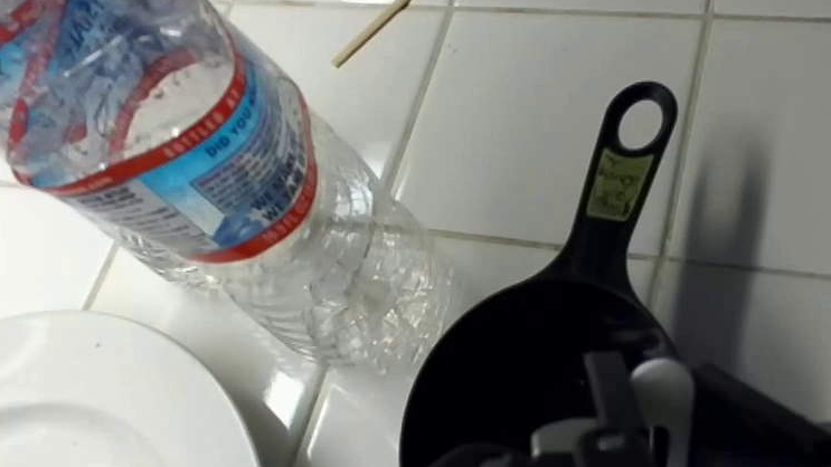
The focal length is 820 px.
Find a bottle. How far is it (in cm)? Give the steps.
Pixel: (143, 115)
Opposite edges: (50, 193), (214, 9)
Span in the image = √((214 − 50)² + (193 − 9)²) = 246 px
Real span ≈ 5.2 cm
Depth = focal length × real span / span in the image = 820 × 5.2 / 246 = 17.3 cm
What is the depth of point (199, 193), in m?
0.181
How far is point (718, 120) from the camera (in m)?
0.308
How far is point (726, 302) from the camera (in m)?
0.277
